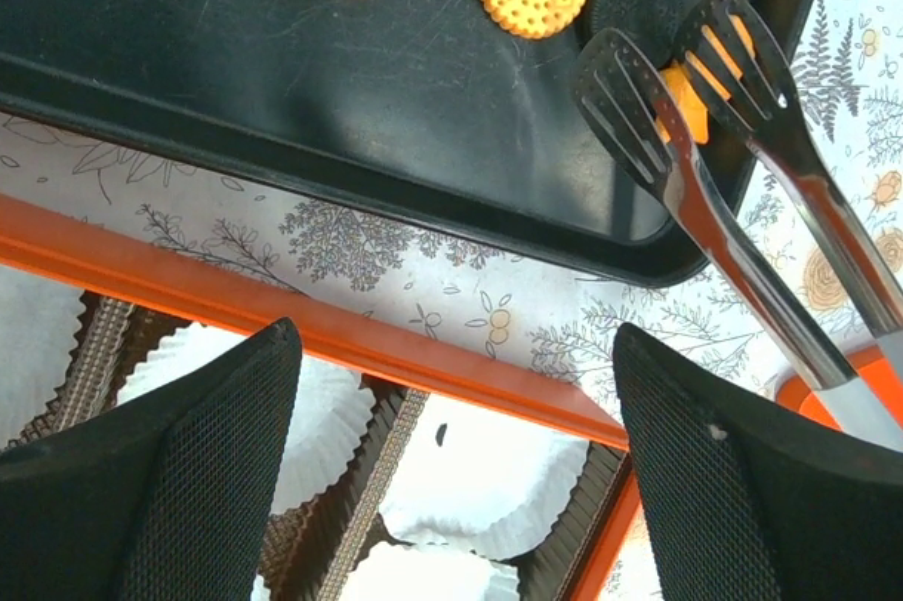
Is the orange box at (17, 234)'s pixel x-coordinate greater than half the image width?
No
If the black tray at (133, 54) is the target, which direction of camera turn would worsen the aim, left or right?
Right
